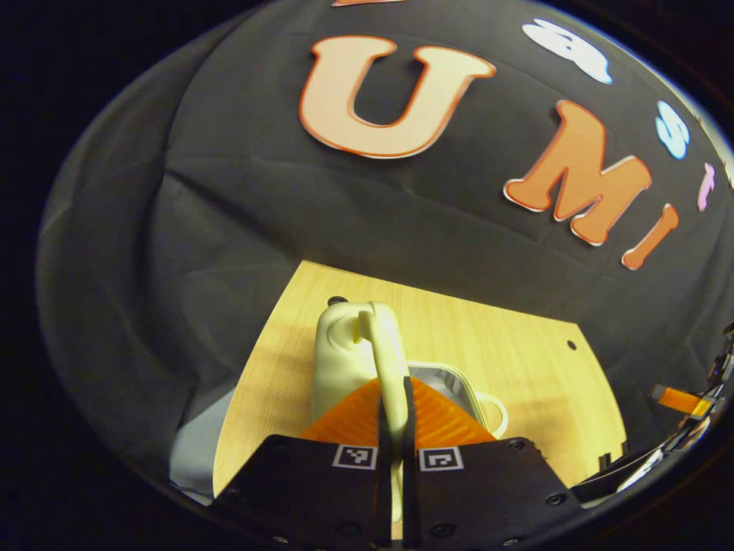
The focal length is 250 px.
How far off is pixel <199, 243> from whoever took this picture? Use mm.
554 millimetres
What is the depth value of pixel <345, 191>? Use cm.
49.5 centimetres
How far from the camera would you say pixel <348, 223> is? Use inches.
22.2 inches
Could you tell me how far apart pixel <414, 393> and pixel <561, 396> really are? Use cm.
71.4 centimetres
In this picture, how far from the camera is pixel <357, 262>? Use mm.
671 millimetres
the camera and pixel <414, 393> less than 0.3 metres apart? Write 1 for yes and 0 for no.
1
